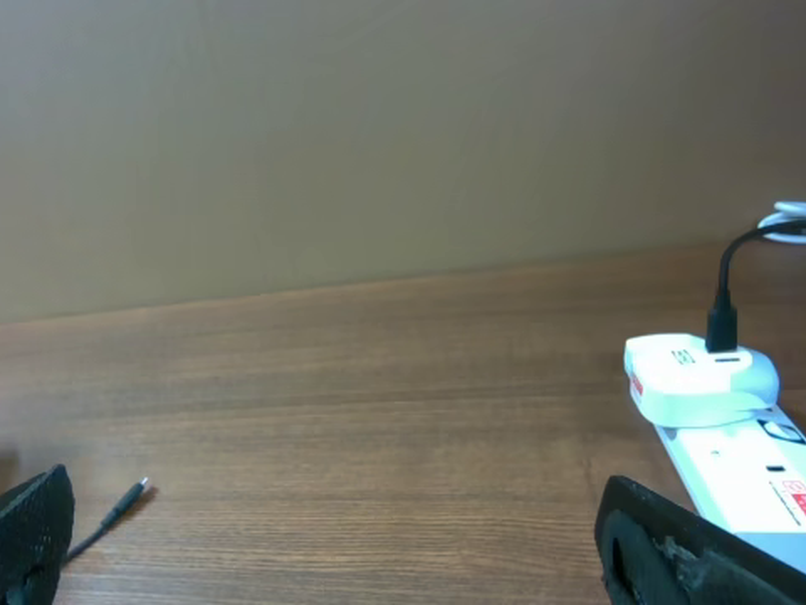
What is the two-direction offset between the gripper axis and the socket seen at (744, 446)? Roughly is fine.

Right 21cm; down 12cm.

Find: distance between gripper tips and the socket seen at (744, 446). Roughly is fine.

29cm.

